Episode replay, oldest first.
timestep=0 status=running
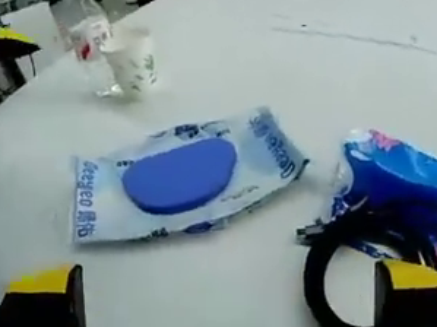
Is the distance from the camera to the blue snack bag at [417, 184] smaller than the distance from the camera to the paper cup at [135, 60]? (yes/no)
yes
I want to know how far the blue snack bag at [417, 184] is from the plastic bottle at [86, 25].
About 16.7 inches.
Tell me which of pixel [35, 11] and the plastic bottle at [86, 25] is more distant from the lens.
The more distant is pixel [35, 11].
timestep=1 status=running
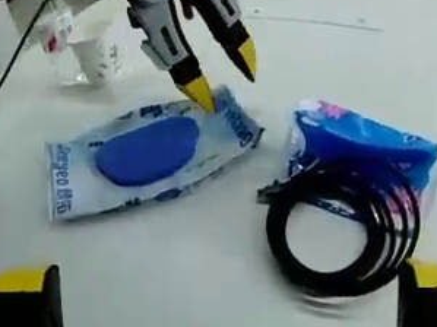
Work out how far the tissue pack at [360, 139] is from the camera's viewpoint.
About 9.4 inches from the camera.
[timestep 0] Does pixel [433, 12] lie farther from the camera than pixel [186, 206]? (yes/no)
yes
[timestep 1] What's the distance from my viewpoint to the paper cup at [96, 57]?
Depth: 15.0 inches.
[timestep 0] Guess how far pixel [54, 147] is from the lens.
About 14.6 inches from the camera.
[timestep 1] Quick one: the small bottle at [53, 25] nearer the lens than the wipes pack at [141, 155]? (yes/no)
no
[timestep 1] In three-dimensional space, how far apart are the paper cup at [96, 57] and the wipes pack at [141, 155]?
Roughly 7.3 inches in a straight line.
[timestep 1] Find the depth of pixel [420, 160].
About 8.2 inches.
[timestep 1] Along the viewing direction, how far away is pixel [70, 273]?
Around 8.9 inches.
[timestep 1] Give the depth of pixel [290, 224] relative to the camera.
It's 9.3 inches away.
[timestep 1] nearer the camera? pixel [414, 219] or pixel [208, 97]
Pixel [414, 219] sits closer.
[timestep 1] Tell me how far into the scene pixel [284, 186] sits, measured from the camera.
9.8 inches, roughly.
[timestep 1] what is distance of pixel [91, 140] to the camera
Its depth is about 12.7 inches.
